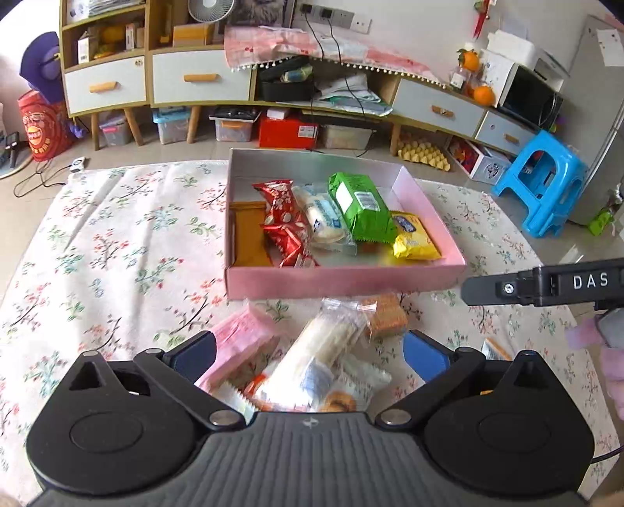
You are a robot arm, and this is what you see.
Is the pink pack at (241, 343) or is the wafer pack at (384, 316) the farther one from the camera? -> The wafer pack is further away.
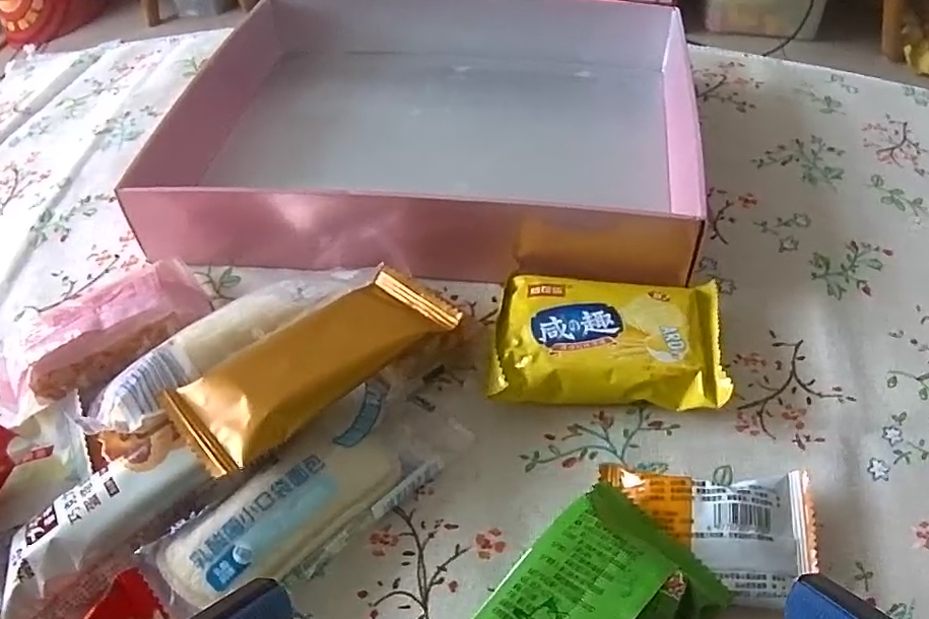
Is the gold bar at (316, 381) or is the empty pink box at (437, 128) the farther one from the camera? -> The empty pink box is further away.
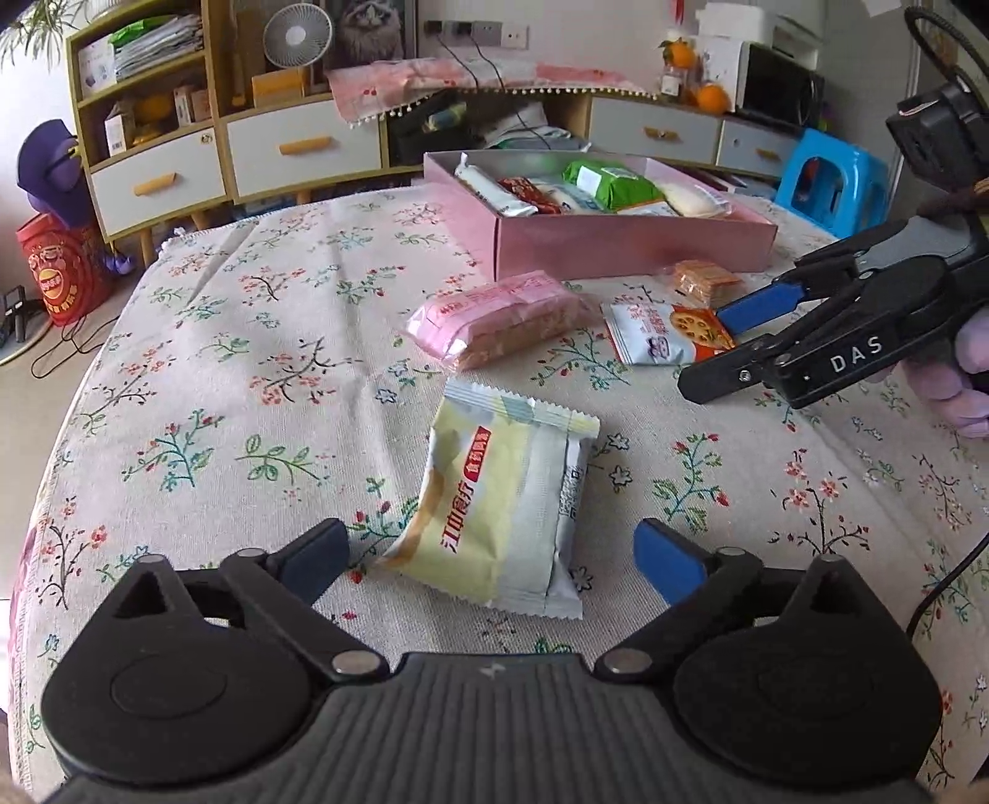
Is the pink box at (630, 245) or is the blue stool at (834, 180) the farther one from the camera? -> The blue stool is further away.
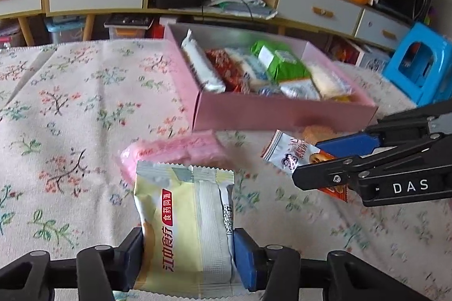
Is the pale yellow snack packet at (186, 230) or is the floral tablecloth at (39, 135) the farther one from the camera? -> The floral tablecloth is further away.
